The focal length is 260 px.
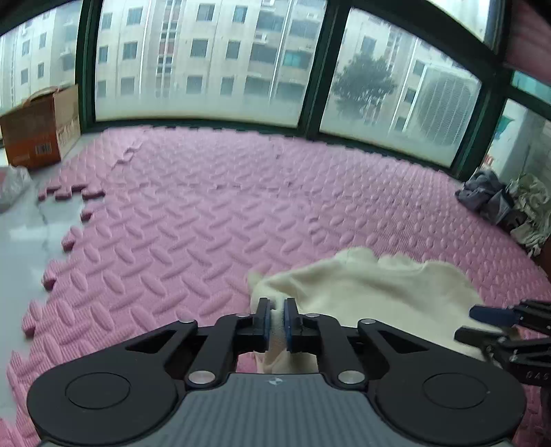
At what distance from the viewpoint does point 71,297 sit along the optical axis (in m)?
0.166

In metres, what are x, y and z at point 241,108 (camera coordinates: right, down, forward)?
(-0.090, -0.338, 0.580)

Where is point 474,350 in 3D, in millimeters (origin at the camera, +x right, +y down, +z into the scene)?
(171, 94, 157)

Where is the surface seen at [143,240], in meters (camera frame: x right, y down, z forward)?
(-0.139, -0.002, 0.240)

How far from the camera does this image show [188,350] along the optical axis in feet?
0.269

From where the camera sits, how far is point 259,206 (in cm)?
32.5

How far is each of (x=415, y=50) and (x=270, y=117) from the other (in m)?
0.478

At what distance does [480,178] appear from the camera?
522 mm

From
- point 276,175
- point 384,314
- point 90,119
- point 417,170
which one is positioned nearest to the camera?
point 384,314

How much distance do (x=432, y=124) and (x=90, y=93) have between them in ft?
3.326

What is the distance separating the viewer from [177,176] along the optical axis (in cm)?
34.8

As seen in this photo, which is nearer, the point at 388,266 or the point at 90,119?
the point at 388,266

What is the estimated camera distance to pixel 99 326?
0.155 meters

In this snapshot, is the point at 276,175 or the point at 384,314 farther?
the point at 276,175

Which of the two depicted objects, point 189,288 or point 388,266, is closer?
point 189,288

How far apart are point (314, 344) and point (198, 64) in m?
0.639

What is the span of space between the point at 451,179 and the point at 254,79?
2.266 ft

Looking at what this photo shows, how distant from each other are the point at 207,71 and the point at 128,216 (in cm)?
44.8

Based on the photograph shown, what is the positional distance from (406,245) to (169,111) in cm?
60.6

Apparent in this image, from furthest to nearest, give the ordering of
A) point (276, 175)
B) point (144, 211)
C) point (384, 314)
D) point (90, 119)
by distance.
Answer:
point (90, 119) → point (276, 175) → point (144, 211) → point (384, 314)

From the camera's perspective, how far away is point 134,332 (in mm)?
162

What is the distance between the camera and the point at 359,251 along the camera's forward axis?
0.248 m

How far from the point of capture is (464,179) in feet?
2.475
